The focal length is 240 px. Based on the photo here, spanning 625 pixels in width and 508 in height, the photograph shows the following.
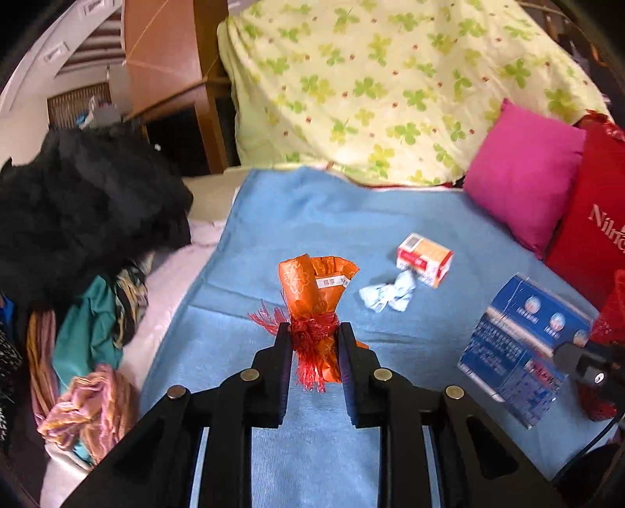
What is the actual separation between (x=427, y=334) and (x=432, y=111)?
87.8 centimetres

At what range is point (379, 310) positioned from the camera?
0.339 meters

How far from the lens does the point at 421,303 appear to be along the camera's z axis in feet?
1.099

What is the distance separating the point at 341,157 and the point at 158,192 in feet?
1.910

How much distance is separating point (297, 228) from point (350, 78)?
0.687 metres

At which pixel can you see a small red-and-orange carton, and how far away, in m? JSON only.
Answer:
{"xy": [425, 257], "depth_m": 0.340}

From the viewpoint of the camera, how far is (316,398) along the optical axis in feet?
0.815

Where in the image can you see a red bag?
[593,222]

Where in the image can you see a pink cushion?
[524, 176]

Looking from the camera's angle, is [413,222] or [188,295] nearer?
[188,295]

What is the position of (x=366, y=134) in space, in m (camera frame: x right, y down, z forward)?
(0.204, -0.493, 0.772)

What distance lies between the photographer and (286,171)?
0.636m

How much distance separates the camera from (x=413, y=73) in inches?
25.40

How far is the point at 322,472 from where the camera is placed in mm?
181

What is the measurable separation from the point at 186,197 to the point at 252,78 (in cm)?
54.3

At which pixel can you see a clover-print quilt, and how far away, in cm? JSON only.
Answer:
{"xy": [390, 86], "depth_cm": 69.9}

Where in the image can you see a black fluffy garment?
[86,211]

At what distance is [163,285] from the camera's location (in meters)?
0.451

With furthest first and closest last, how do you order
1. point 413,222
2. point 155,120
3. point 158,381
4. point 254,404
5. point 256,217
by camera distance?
point 155,120 > point 256,217 > point 413,222 > point 158,381 > point 254,404

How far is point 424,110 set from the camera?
0.716 metres

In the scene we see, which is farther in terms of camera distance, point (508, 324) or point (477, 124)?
point (477, 124)

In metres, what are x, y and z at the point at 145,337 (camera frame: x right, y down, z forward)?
(-0.297, 0.124, 0.341)

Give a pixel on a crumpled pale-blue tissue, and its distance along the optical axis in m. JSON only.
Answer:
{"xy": [386, 293], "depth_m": 0.337}
